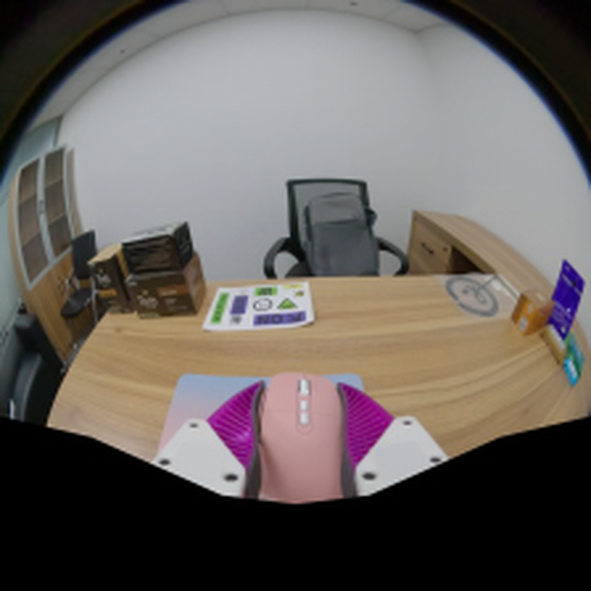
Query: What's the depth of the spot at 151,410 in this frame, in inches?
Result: 9.9in
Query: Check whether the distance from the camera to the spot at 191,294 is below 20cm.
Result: no
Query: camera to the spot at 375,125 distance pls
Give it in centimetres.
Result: 114.0cm
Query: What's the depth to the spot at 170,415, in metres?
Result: 0.249m
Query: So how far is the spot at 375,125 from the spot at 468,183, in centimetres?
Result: 83.3cm
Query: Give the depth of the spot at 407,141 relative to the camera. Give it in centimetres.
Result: 117.8cm
